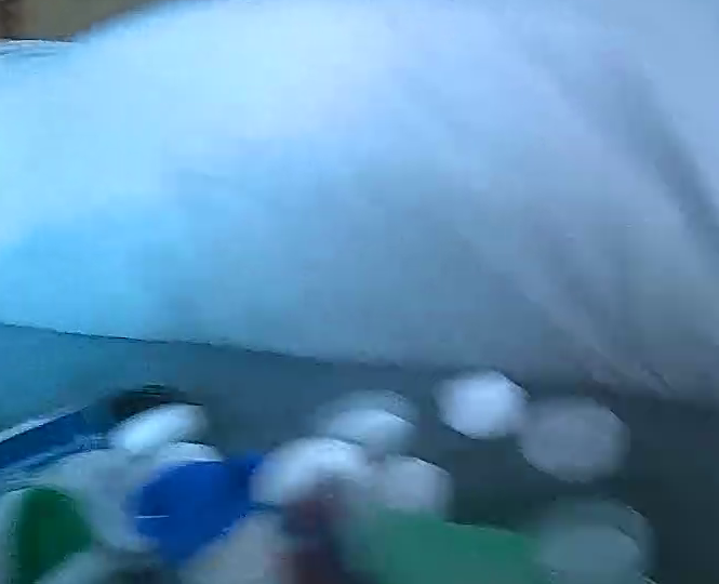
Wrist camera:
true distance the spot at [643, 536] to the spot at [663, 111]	18 centimetres
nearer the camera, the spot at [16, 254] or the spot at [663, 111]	the spot at [663, 111]
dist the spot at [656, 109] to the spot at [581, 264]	8 centimetres
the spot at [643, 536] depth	24 centimetres
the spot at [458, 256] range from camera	36 centimetres
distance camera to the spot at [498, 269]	34 centimetres
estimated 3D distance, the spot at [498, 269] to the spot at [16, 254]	34 centimetres
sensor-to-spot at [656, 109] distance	32 centimetres
